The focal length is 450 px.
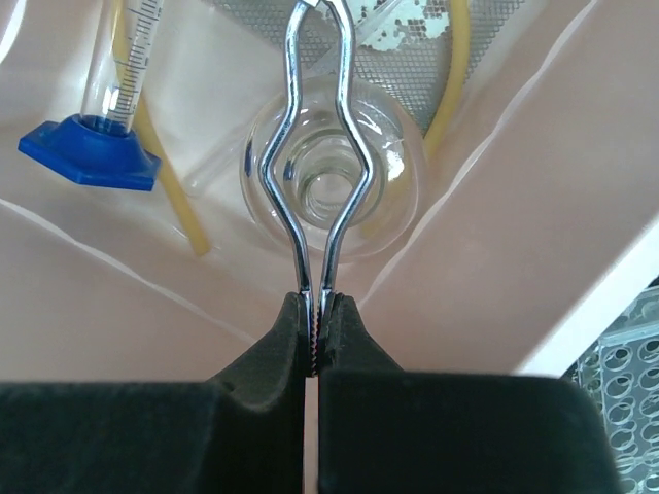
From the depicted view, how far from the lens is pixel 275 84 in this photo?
0.707ft

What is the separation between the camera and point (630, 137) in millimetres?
114

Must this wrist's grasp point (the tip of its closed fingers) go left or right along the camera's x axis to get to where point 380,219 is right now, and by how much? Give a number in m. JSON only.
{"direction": "right", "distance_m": 0.025}

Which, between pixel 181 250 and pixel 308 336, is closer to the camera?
pixel 308 336

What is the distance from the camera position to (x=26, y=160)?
0.686ft

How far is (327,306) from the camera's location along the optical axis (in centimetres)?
12.7

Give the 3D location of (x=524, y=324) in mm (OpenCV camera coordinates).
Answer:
(50, 20, 112)

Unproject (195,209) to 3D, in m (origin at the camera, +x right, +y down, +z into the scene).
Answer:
(-0.070, -0.020, 0.238)

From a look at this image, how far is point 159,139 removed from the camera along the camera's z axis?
22.5 cm

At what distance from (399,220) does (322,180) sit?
0.127ft

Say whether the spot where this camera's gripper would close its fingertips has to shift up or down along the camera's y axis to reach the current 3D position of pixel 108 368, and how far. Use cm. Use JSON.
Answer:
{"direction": "down", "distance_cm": 2.4}

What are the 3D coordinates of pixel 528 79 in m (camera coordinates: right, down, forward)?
(0.085, -0.071, 0.186)

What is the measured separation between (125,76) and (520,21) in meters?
0.182

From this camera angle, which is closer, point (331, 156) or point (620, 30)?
point (620, 30)

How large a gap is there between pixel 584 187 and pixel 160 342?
161mm

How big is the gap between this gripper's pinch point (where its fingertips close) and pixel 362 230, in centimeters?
6.1

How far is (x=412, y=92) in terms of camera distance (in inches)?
8.20

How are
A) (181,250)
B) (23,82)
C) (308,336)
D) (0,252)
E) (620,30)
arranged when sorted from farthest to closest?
(181,250), (23,82), (0,252), (620,30), (308,336)

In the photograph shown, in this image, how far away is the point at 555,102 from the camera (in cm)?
15.9

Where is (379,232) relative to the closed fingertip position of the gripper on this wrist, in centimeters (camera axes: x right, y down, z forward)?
(2.5, -2.5, 5.2)

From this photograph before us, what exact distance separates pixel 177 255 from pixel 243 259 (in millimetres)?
34

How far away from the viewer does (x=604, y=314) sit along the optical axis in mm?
101

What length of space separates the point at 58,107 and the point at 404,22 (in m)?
0.164

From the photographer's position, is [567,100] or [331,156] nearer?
[567,100]

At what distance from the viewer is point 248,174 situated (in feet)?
0.723

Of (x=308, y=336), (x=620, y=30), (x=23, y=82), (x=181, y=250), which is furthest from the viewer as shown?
(x=181, y=250)
